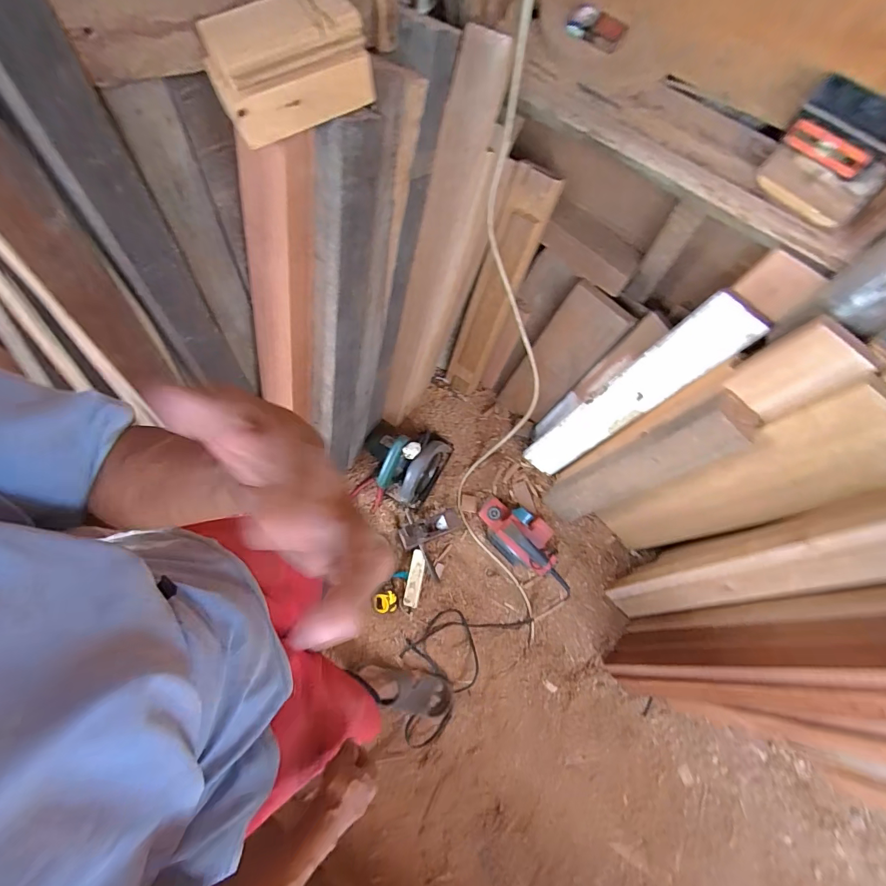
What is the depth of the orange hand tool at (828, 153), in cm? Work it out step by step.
Edges: (789, 128), (865, 169)
Actual size across the line of sight ≈ 13.4 cm
Size in the image = √((865 - 789)² + (169 - 128)²) = 86 px
Focal length ≈ 420 px
Depth = focal length × actual size / size in the image = 420 × 13.4 / 86 = 65.4 cm
